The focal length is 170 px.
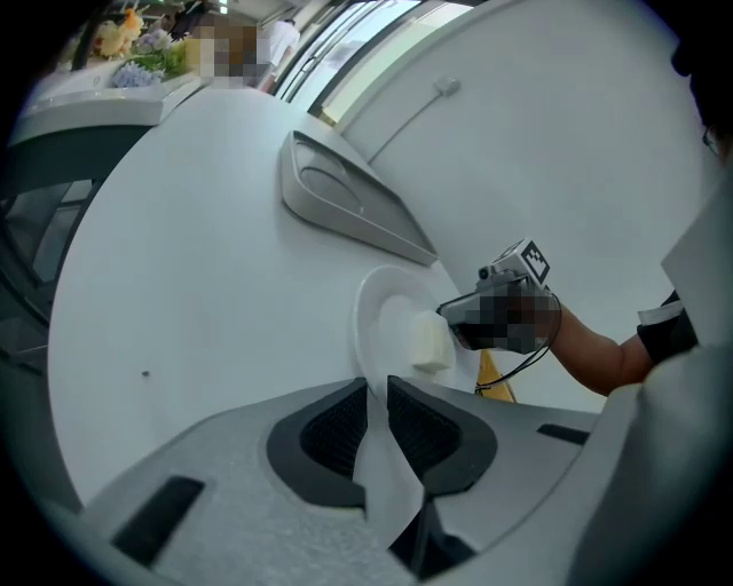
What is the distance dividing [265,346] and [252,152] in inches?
9.53

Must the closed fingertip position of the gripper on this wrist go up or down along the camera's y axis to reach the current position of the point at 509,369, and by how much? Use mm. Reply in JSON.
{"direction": "down", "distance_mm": 226}

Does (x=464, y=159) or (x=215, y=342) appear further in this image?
(x=464, y=159)

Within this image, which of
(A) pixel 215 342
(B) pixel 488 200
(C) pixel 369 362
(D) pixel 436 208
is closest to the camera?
(A) pixel 215 342

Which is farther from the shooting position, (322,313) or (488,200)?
(488,200)

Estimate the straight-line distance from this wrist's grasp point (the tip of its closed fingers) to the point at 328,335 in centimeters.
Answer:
4.5

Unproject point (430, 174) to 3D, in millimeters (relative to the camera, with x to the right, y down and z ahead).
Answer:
(231, -454, 563)

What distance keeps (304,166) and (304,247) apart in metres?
0.127

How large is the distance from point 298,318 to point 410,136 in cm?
84.1

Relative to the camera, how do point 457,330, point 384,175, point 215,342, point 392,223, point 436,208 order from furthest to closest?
point 384,175 > point 436,208 > point 392,223 > point 457,330 > point 215,342

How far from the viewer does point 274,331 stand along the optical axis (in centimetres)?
9.5

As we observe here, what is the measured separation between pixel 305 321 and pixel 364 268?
0.100 metres

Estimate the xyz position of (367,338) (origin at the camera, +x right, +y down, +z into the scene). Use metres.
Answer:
(-0.002, 0.035, 0.132)

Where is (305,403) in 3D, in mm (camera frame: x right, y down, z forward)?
(-29, 51, 69)

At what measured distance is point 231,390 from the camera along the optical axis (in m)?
0.064

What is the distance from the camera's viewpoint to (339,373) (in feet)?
0.359

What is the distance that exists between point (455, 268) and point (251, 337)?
631mm

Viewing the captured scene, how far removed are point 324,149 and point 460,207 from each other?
0.485 metres

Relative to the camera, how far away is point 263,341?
0.088 meters

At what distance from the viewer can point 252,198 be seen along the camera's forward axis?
0.427 feet

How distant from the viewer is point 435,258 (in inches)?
13.58

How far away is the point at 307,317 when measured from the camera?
115mm

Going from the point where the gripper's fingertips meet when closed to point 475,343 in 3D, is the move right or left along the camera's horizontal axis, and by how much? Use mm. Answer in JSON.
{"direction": "right", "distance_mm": 146}

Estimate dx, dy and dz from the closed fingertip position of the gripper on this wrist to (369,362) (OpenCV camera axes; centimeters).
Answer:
(-0.8, -0.1, 1.5)

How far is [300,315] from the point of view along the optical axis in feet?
0.369

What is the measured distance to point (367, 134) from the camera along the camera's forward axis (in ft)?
2.176

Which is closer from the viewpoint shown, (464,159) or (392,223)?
(392,223)
